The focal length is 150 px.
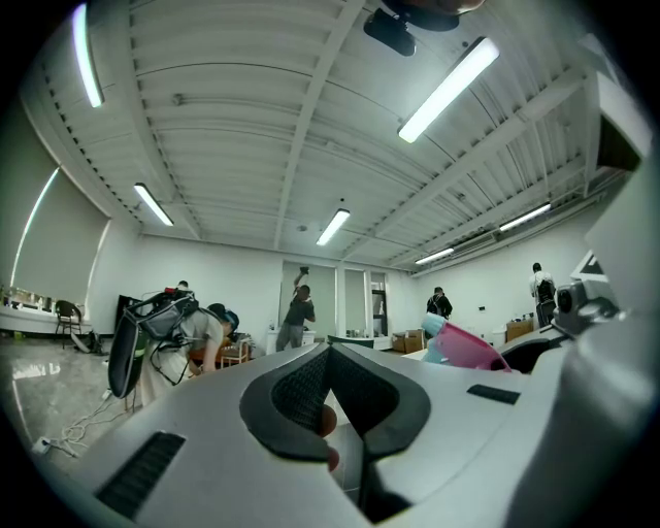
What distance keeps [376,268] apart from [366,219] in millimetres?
2549

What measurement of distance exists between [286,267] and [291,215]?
163.5 centimetres

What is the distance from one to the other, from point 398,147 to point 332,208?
1407 millimetres

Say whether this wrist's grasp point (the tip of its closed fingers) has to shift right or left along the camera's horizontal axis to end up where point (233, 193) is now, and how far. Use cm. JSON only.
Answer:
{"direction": "left", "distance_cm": 154.0}

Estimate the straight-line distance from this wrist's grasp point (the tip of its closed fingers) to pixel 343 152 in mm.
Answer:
2004

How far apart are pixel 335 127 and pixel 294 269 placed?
10.953 feet

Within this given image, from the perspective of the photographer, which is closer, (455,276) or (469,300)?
(469,300)

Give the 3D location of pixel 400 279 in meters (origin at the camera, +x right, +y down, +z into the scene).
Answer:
(2.483, 0.534, 5.185)

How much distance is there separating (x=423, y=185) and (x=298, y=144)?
1811mm

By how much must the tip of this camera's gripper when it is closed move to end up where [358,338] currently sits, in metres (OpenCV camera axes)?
(0.737, 1.896, 3.724)

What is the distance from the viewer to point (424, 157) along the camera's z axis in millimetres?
1528

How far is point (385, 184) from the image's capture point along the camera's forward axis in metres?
2.018

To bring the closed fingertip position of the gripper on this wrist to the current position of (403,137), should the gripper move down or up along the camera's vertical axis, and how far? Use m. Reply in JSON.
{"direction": "up", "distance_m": 1.209}

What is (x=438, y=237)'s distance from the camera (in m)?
3.303

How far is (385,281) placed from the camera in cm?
505.4

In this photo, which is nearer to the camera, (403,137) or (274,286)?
(403,137)

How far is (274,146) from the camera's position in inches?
57.97

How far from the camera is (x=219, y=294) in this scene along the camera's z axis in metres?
3.145

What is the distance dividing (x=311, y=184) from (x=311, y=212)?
0.685m

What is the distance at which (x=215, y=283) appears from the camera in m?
3.162

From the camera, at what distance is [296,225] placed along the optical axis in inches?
120.66

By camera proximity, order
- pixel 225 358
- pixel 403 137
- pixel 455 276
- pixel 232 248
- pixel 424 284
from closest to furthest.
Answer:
pixel 403 137 → pixel 225 358 → pixel 232 248 → pixel 455 276 → pixel 424 284

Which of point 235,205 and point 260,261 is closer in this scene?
point 235,205

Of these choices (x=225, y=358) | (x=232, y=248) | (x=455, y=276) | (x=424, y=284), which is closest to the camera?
(x=225, y=358)

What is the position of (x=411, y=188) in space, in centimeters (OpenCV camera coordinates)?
(123.0, -115.4, 204.3)

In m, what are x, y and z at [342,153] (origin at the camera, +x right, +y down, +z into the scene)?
(0.150, -1.306, 1.585)

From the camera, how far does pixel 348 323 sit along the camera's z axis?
432.6cm
